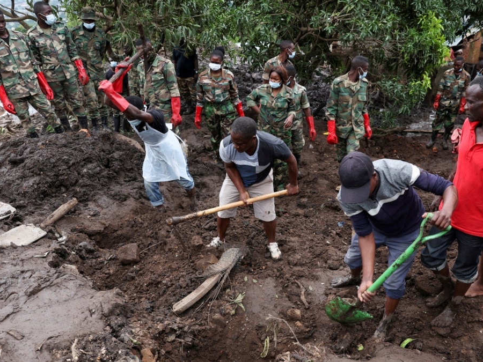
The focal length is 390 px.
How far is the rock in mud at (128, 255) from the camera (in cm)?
418.4
